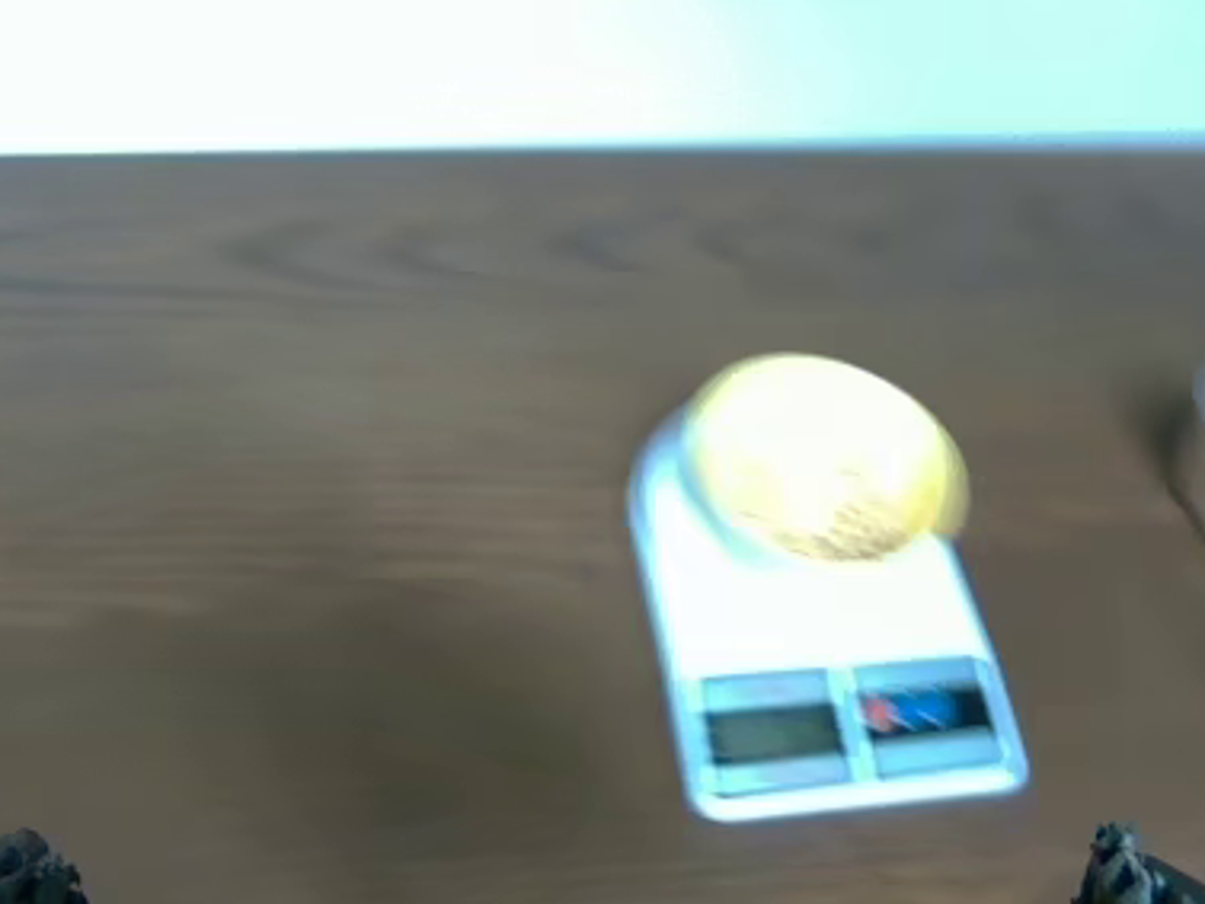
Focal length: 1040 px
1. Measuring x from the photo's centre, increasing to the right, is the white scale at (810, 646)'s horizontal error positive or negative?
positive
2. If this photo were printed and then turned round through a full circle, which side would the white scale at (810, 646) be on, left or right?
right
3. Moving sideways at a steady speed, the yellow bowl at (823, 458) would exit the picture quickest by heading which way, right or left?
right
